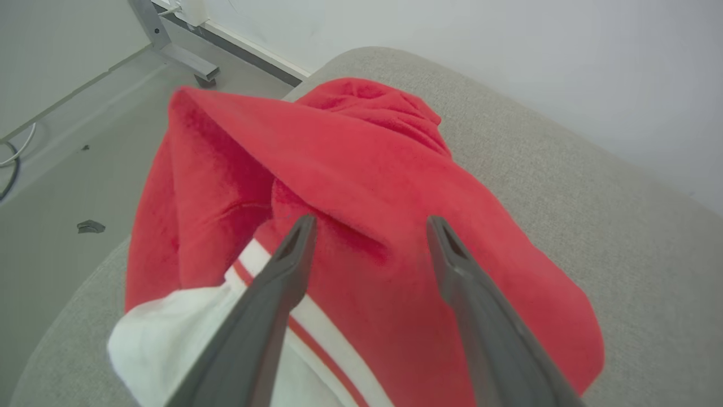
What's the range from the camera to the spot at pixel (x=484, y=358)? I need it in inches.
around 2.5 inches
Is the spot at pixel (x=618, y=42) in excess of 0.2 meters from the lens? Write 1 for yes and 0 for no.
1
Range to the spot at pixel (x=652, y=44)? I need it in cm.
around 31.1 centimeters
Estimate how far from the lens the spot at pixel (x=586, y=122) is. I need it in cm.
around 41.5 centimeters
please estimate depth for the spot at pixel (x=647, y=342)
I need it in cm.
around 18.0 centimeters
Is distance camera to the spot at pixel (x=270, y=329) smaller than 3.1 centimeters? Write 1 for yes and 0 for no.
0
